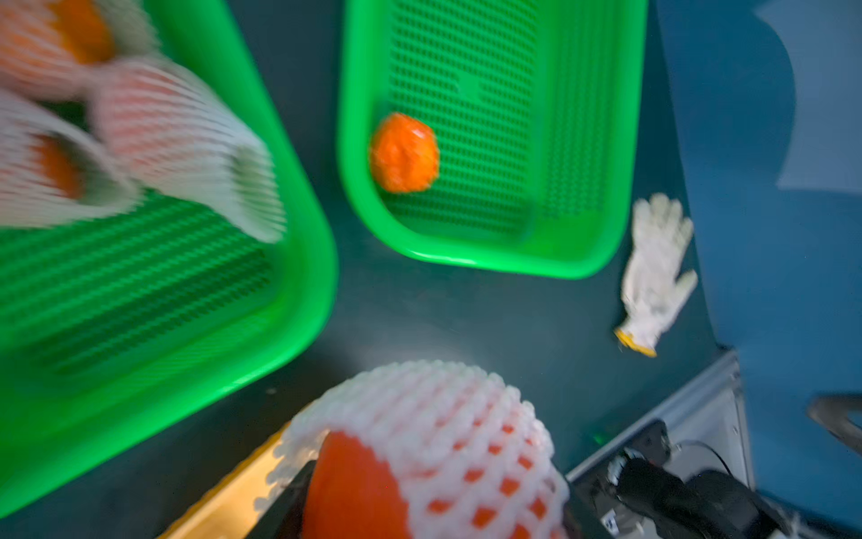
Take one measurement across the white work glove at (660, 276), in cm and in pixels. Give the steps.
Real size: about 21.6 cm
Opposite edges: (648, 355), (672, 201)
Size in pixels = sqrt((672 - 648)^2 + (355 - 201)^2) = 156 px
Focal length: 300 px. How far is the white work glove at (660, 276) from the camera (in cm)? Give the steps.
Depth = focal length * real size / size in pixels = 300 * 21.6 / 156 = 41.5 cm
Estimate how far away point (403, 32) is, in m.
0.292
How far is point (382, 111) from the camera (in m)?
0.288
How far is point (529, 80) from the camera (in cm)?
34.7
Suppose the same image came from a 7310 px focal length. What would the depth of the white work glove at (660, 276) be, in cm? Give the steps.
Depth = focal length * real size / size in pixels = 7310 * 21.6 / 156 = 1012.2 cm
